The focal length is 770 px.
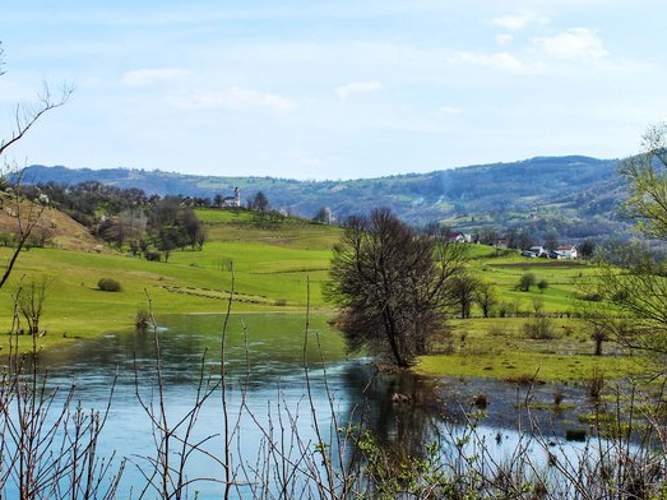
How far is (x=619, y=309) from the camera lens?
72.5 feet

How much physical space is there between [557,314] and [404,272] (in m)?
37.3

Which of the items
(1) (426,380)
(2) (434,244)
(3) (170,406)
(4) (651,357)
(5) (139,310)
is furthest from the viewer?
(5) (139,310)

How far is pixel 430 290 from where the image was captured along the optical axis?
52818 millimetres

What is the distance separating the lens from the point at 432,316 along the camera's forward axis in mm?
50524

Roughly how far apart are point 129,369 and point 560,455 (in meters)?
26.2

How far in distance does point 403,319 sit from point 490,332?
2064cm

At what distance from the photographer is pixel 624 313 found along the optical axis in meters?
22.2

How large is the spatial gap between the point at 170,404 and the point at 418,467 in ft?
91.1

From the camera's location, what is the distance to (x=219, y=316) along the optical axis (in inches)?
3110

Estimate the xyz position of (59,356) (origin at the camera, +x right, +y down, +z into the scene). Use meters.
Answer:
(-17.26, 6.71, 48.46)

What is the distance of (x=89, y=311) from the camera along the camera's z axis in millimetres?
76020

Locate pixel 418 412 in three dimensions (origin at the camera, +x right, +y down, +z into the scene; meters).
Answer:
(3.71, 7.06, 33.38)

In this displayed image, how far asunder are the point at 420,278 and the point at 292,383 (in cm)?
1323

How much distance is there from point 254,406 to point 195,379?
7.06 meters

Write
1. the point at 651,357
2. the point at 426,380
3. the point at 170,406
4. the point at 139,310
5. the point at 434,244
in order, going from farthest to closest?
1. the point at 139,310
2. the point at 434,244
3. the point at 426,380
4. the point at 170,406
5. the point at 651,357

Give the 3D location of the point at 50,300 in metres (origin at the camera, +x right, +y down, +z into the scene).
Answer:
(-29.01, 5.18, 79.02)

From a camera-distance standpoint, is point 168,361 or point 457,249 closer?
point 168,361

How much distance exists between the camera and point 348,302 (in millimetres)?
46968

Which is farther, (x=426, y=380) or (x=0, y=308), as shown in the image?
(x=0, y=308)

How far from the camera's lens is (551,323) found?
67.8 meters

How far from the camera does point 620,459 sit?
17.7 ft
